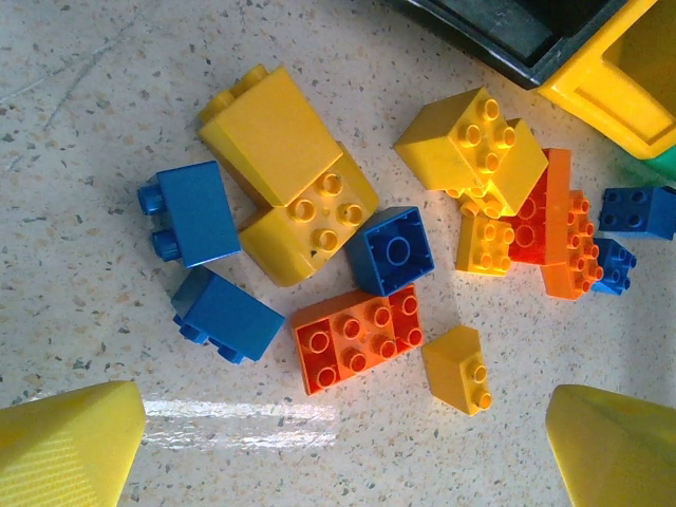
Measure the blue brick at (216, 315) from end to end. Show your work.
True size ≈ 4.1 cm
Edge pixels: (177, 290), (266, 347)
Size in the image = √((266 − 177)² + (347 − 290)²) = 106 px
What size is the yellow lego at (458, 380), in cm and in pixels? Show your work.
True size ≈ 4.2 cm
Edge pixels: (447, 332), (466, 413)
Size in the image = √((466 − 447)² + (413 − 332)²) = 83 px
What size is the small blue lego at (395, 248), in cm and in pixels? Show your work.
True size ≈ 3.7 cm
Edge pixels: (350, 266), (426, 237)
Size in the image = √((426 − 350)² + (266 − 237)²) = 81 px
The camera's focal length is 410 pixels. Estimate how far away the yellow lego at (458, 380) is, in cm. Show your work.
Depth = focal length × true size ÷ size in the image = 410 × 4.2 ÷ 83 = 20.7 cm
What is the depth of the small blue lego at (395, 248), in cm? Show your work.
Depth = focal length × true size ÷ size in the image = 410 × 3.7 ÷ 81 = 18.7 cm
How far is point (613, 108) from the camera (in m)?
0.23
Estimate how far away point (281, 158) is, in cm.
14.4
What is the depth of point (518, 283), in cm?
26.1
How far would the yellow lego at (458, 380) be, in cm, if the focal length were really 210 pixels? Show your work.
Depth = focal length × true size ÷ size in the image = 210 × 4.2 ÷ 83 = 10.6 cm
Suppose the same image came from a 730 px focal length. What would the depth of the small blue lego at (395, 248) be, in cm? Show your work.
Depth = focal length × true size ÷ size in the image = 730 × 3.7 ÷ 81 = 33.3 cm
